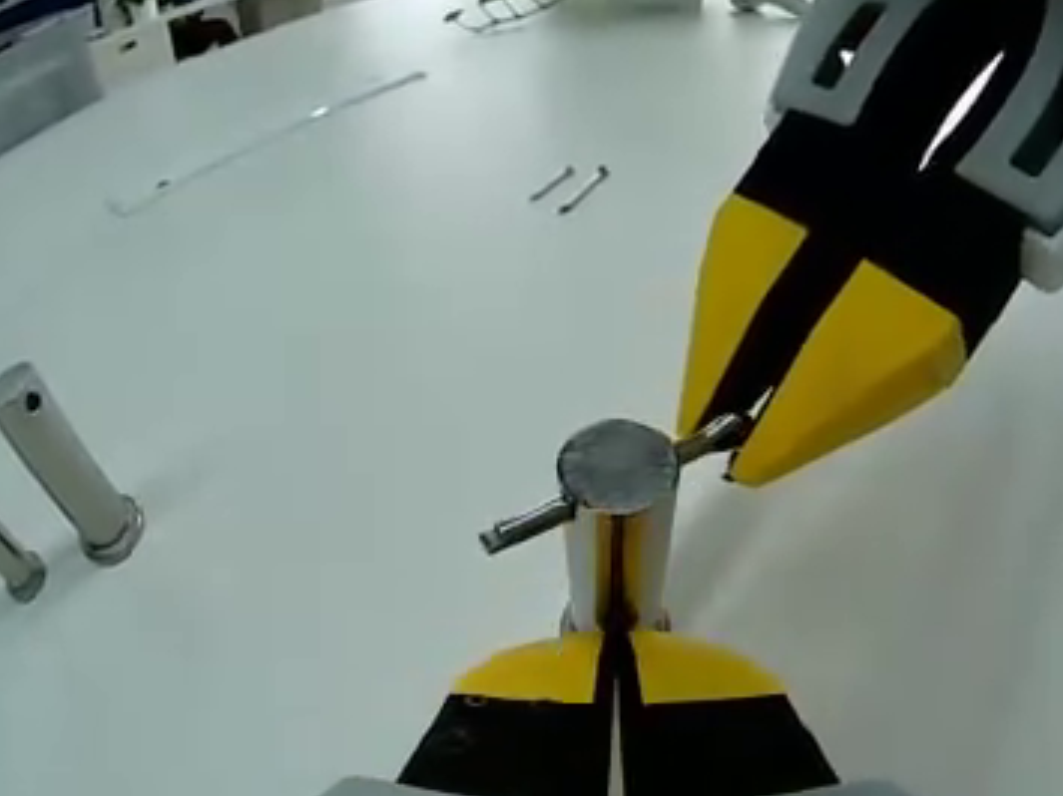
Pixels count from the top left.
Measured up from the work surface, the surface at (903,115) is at 0.106 m.
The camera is 0.143 m above the work surface.
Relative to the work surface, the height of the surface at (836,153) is 0.100 m.
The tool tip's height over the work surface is 0.023 m.
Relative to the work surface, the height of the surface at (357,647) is 0.000 m.
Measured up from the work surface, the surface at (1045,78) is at 0.125 m.
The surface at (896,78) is 0.114 m above the work surface.
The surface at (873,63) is 0.116 m above the work surface.
